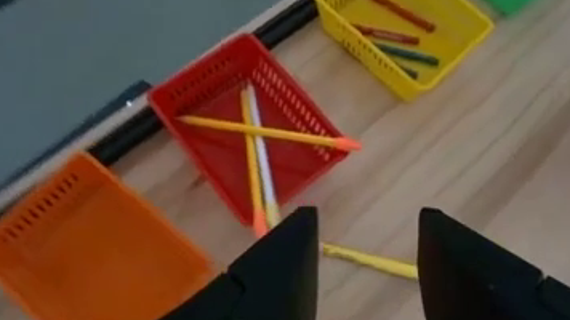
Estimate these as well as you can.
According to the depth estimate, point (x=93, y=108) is 142.4 centimeters from the camera.
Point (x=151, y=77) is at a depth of 145.8 centimeters.
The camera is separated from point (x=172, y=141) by 50.1 centimeters.
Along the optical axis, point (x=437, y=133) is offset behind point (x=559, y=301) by 44.5 centimeters.
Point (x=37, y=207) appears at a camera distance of 43.7 centimeters.
